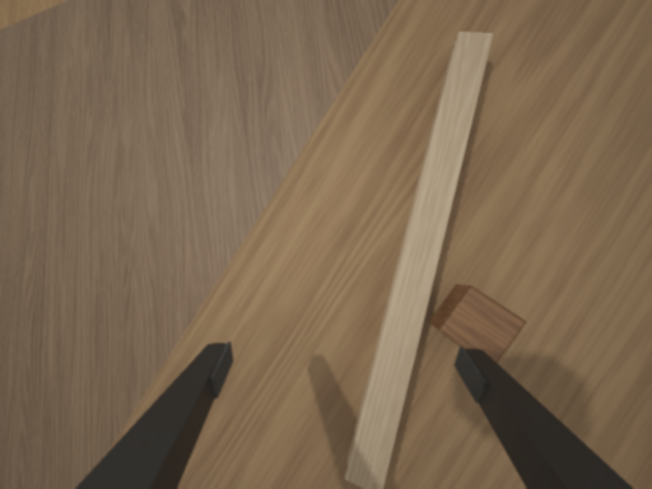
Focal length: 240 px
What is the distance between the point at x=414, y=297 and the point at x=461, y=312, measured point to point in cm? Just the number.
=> 2.2
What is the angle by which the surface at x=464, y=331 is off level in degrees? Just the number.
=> 0
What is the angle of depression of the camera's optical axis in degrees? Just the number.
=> 77
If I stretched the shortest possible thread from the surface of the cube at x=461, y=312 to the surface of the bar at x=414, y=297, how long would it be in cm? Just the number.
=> 0.6
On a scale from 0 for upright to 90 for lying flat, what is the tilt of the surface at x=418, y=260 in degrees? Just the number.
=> 90
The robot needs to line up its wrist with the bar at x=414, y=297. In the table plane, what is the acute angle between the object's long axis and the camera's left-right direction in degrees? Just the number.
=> 74
